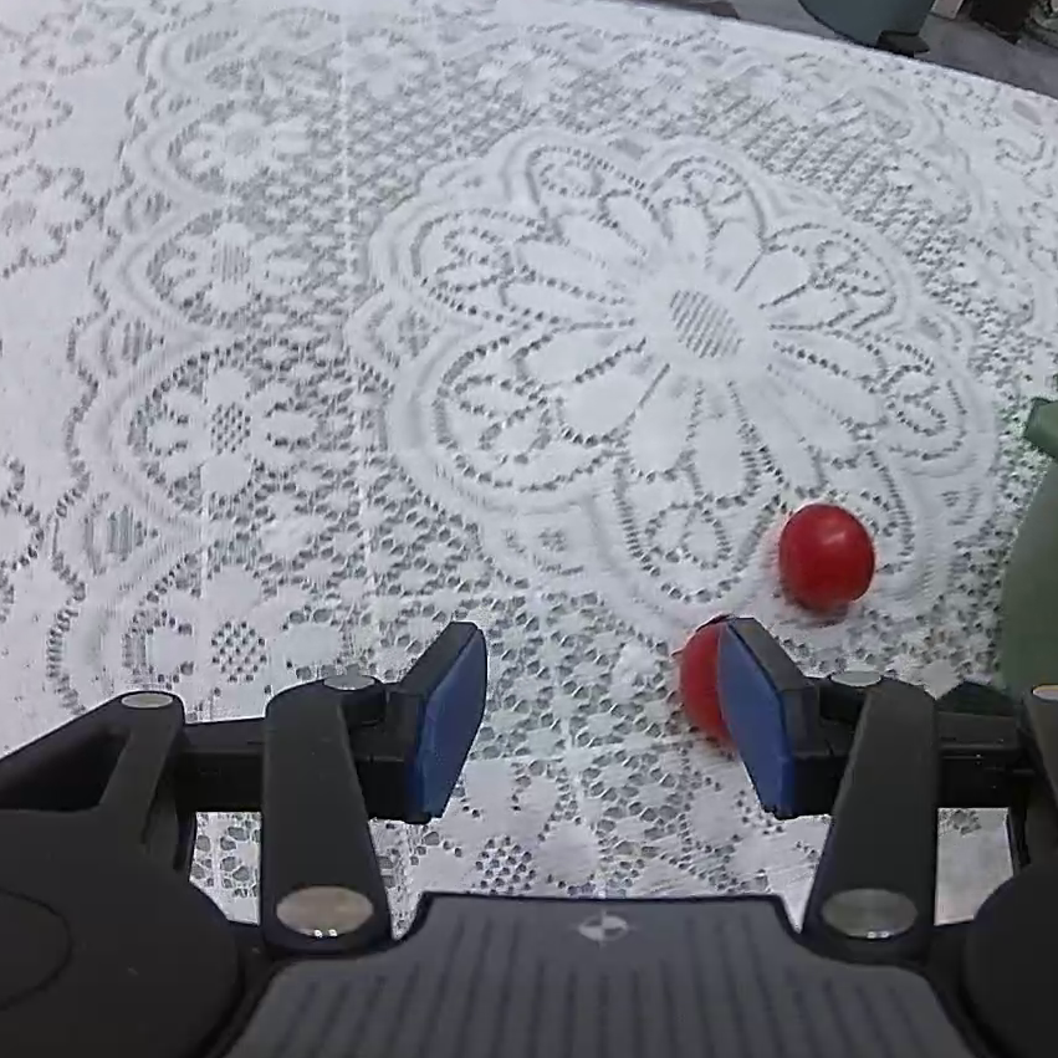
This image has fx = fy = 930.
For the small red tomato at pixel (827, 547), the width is 30 millimeters.
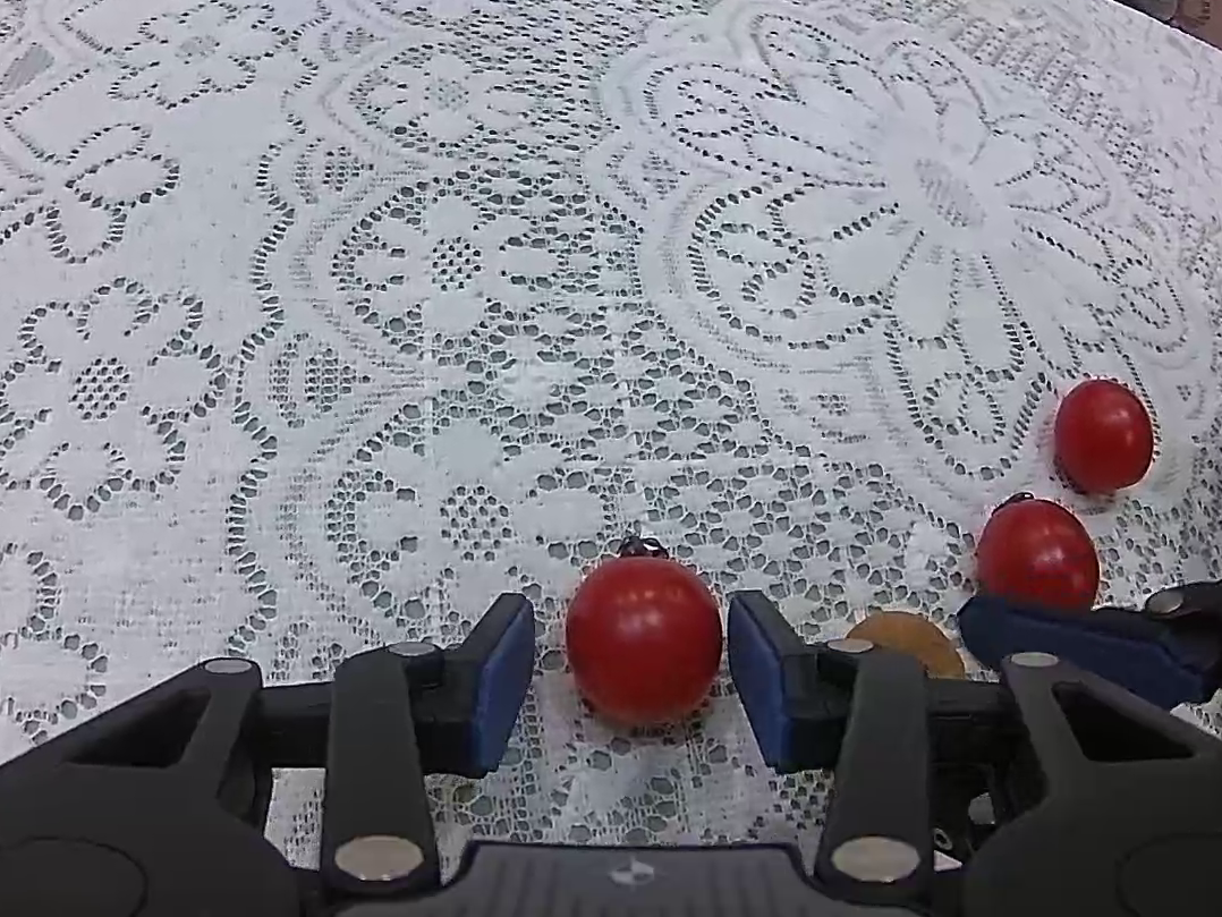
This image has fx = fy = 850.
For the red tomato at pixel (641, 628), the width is 32 millimeters.
